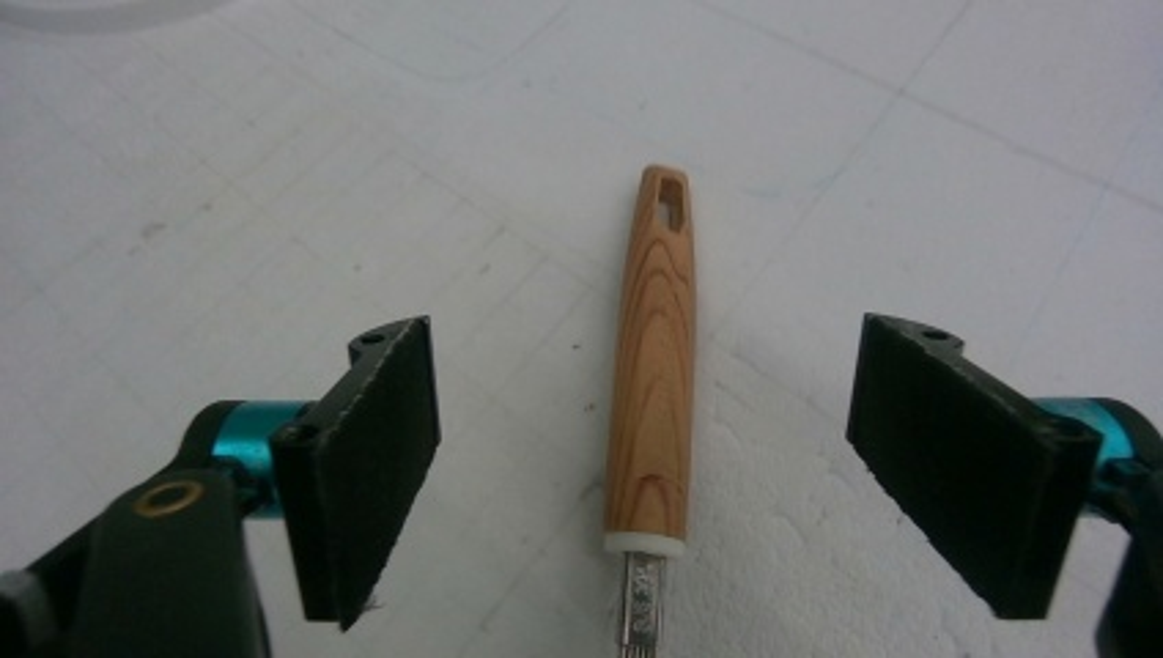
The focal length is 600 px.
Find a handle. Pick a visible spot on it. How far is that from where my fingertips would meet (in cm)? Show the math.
Where the fingertips would meet: at (627, 363), depth ≈ 11.2 cm
Handle: at (651, 385), depth ≈ 15.1 cm
Ahead = object depth − fingertip depth = 15.1 − 11.2 = 3.9 cm
Right of the fingertips ≈ 0.9 cm
Down from the fingertips ≈ 0.8 cm
Straight-line distance = √(ahead² + right² + down²) = √(3.9² + 0.9² + 0.8²) = 4.1 cm
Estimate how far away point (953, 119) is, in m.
0.206
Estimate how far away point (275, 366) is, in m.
0.183
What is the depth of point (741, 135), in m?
0.209
